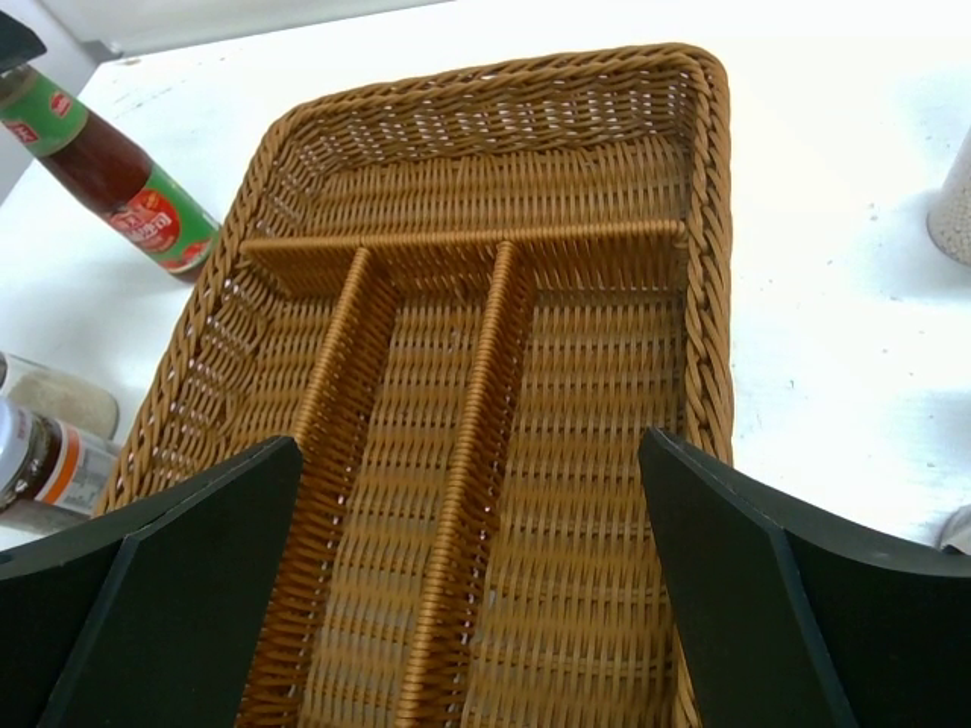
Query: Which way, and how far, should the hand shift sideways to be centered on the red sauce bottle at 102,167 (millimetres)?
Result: Probably 230 mm to the left.
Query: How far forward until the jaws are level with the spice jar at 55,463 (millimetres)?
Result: About 82 mm, forward only.
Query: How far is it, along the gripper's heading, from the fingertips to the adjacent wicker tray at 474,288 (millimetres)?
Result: 175 mm along the approach axis.
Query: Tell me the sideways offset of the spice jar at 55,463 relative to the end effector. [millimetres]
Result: For the spice jar at 55,463: 222 mm to the left.
